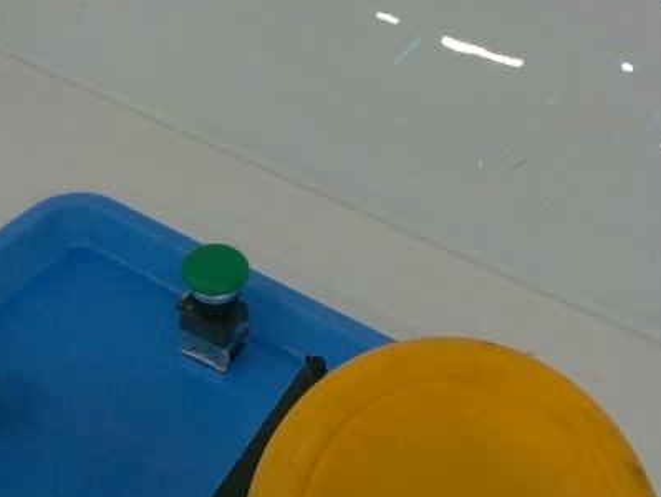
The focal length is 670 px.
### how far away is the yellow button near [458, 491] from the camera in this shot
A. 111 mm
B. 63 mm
B. 63 mm

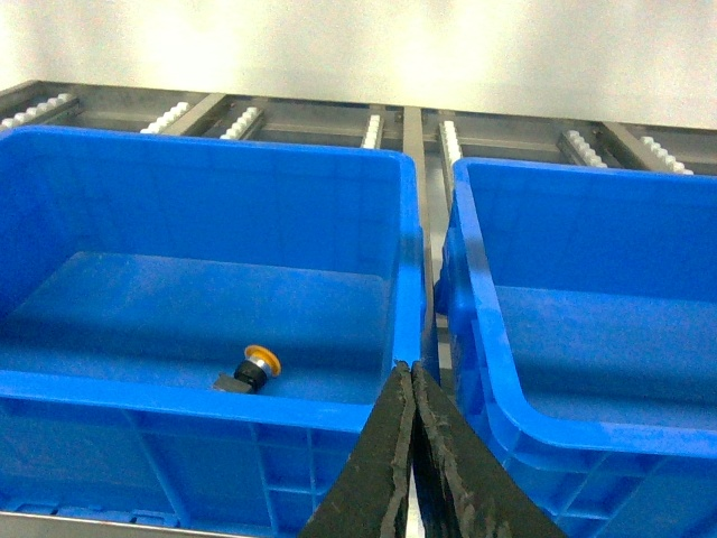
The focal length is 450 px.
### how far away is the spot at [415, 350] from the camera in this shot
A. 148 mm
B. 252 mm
B. 252 mm

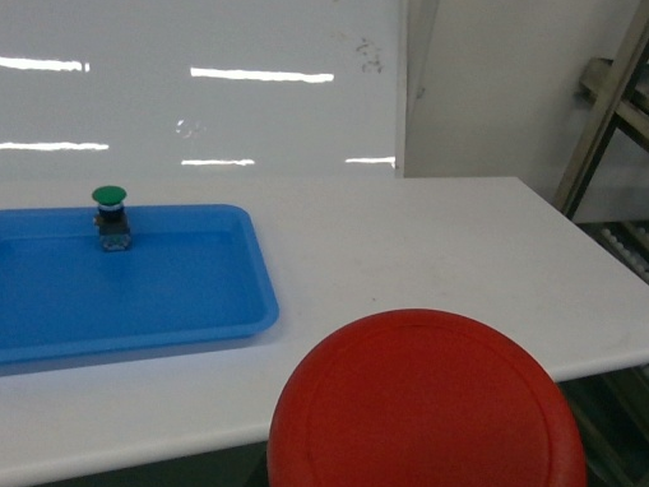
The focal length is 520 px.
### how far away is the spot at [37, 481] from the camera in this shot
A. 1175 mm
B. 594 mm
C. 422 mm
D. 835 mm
C. 422 mm

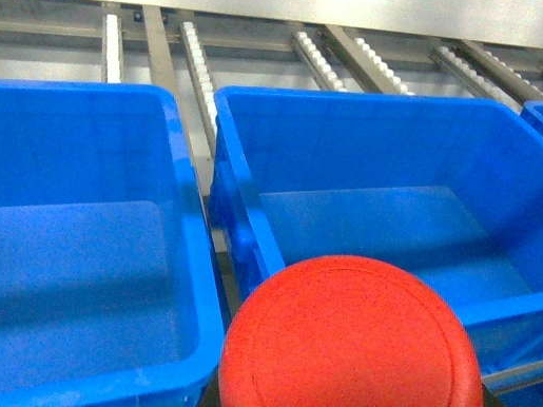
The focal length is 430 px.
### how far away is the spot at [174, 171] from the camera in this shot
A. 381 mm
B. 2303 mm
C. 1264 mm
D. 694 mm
A. 381 mm

